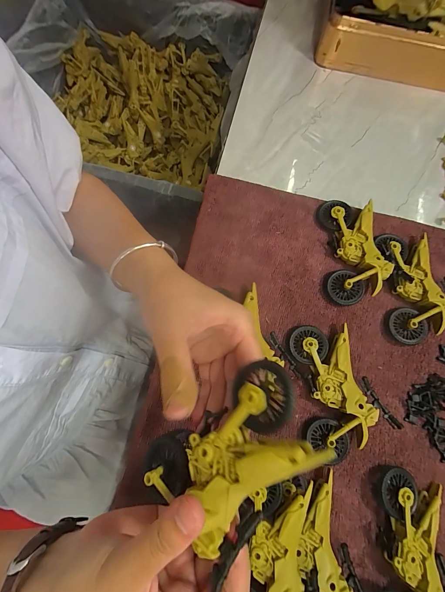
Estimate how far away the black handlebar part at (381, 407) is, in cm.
24.6
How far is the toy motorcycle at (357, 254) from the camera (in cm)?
28.8
